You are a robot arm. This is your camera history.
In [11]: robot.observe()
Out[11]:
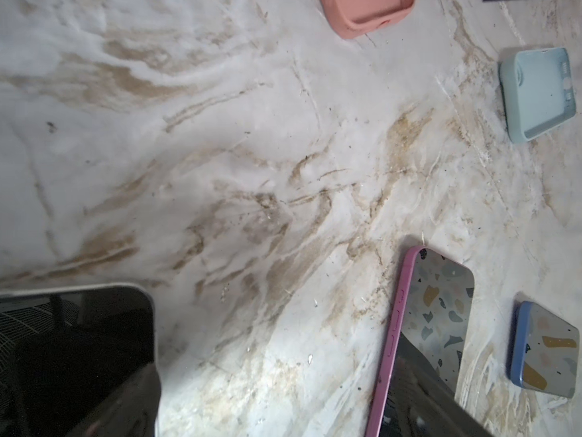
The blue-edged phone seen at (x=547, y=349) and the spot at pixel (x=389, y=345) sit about 21.3 centimeters from each other.
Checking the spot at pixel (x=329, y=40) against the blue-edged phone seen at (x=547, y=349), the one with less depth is the spot at pixel (x=329, y=40).
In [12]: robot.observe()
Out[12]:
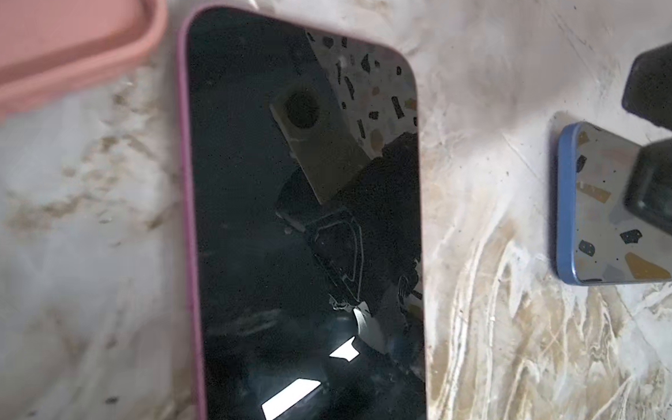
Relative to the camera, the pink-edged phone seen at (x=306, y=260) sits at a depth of 10.8 centimeters.
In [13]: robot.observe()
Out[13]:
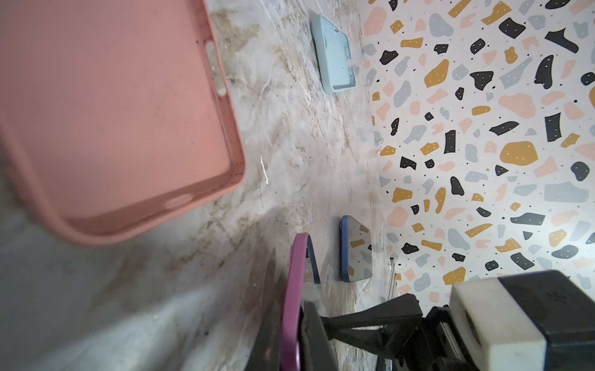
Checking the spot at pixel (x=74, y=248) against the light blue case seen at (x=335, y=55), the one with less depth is the spot at pixel (x=74, y=248).
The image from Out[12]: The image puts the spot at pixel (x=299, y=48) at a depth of 11.3 centimeters.
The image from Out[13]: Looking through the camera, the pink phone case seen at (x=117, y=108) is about 7.3 centimeters away.
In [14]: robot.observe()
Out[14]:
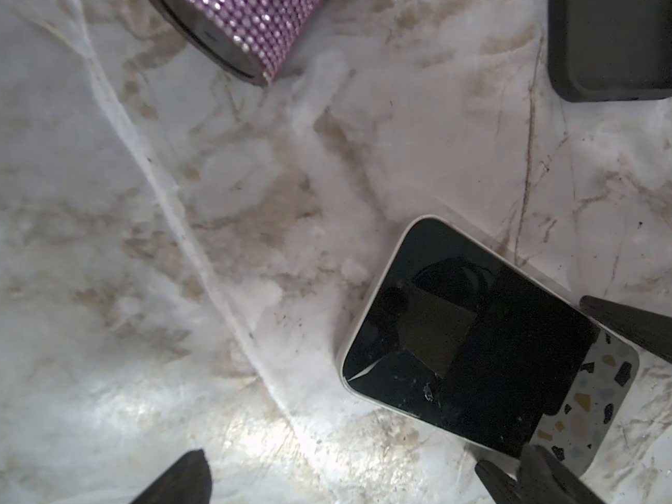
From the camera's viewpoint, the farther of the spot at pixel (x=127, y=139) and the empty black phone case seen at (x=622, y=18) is the empty black phone case seen at (x=622, y=18).
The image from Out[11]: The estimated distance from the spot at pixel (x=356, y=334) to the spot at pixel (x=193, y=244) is 10.6 centimeters.
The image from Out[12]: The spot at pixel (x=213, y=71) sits 10.0 centimeters from the camera.
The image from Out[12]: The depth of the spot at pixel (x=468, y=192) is 15.3 centimeters.
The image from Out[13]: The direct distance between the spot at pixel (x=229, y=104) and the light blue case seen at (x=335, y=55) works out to 24.9 centimeters.
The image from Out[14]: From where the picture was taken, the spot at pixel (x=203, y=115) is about 12.0 centimeters away.
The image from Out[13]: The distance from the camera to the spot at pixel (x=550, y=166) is 49.0 centimeters.
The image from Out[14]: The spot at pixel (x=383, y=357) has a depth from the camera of 13.0 centimeters.
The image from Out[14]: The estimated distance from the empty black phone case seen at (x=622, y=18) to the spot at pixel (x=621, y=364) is 14.6 centimeters.
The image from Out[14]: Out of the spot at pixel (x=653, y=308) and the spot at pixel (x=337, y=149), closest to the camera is the spot at pixel (x=337, y=149).
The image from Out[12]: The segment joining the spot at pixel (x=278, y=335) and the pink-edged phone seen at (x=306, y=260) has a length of 2.0 centimeters.
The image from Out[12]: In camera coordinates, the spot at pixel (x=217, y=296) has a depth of 9.5 centimeters.
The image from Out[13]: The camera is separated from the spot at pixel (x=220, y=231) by 10.4 centimeters.
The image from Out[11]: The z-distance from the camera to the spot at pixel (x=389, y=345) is 16.4 centimeters.
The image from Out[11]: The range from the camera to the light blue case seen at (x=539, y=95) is 29.4 centimeters.
